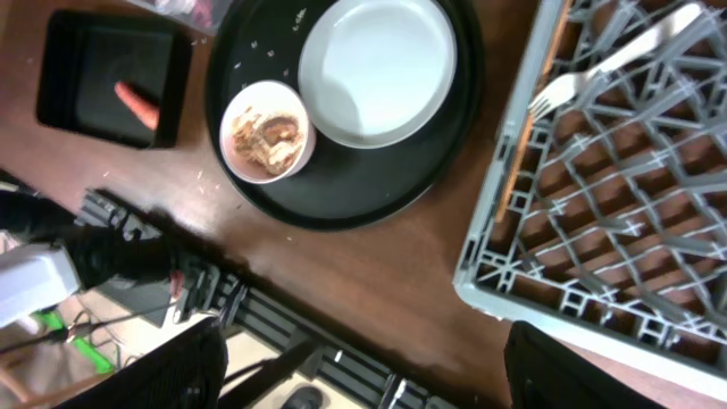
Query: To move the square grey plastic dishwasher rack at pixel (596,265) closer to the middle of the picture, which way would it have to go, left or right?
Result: left
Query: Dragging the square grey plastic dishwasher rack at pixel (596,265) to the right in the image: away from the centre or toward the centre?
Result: away from the centre
